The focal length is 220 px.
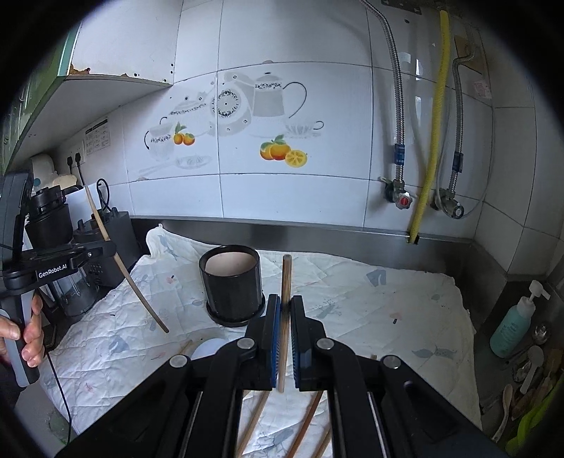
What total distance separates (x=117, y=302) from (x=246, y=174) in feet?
1.393

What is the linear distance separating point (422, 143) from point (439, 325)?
37.2 centimetres

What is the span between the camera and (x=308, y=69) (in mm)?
331

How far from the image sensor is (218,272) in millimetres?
385

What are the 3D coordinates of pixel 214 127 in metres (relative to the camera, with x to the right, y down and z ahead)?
(-0.154, -0.261, 0.419)

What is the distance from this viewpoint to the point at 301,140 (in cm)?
40.7

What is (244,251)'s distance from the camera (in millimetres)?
397

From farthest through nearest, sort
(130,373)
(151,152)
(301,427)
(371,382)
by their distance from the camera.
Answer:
(151,152) > (130,373) > (301,427) > (371,382)

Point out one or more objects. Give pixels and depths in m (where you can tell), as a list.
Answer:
- teal soap bottle (514, 321)
- white spoon (208, 349): 0.289 m

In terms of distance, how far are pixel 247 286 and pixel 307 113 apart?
349 millimetres

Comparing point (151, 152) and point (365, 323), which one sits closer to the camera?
point (365, 323)

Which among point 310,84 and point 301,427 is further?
point 310,84

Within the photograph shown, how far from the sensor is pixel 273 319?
9.6 cm

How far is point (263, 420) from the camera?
0.678 ft

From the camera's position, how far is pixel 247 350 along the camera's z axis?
0.242 ft

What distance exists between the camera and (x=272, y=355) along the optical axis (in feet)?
0.249

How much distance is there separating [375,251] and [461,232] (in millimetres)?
255

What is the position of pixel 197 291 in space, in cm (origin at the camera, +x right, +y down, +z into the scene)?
(-18.6, 10.4, 43.8)
